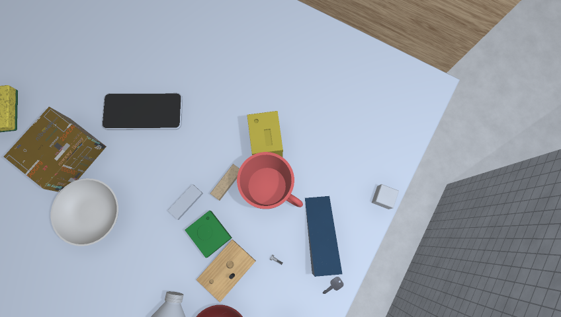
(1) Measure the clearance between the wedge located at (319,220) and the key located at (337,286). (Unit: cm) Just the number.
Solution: 0.9
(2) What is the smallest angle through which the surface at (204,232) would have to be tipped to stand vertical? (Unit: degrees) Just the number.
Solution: 90
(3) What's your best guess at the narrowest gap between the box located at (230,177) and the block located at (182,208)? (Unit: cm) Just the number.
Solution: 1.6
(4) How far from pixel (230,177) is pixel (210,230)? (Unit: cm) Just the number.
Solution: 10.5
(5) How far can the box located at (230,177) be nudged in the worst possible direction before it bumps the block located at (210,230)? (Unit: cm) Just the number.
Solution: 2.5
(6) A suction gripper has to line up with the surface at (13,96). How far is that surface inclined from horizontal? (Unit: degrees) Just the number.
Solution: 89
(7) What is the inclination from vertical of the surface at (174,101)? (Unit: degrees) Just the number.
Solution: 90
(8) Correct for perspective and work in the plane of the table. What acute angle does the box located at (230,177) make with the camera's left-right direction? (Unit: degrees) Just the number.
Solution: 54
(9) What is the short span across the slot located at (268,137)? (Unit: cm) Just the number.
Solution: 1.2
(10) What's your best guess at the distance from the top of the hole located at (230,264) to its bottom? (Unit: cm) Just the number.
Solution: 1.2
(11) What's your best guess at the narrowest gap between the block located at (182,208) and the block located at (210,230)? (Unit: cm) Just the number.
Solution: 2.6
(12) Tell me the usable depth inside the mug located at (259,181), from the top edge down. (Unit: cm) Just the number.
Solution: 8.3
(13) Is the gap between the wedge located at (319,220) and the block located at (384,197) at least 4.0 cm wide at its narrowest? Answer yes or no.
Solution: yes
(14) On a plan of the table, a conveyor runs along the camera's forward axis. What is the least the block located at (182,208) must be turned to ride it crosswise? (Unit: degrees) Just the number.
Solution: 49
